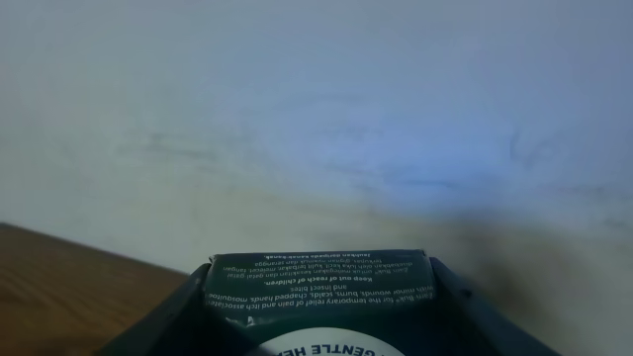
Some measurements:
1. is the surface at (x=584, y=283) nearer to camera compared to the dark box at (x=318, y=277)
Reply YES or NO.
NO
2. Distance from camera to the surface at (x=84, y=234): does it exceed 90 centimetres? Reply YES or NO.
NO
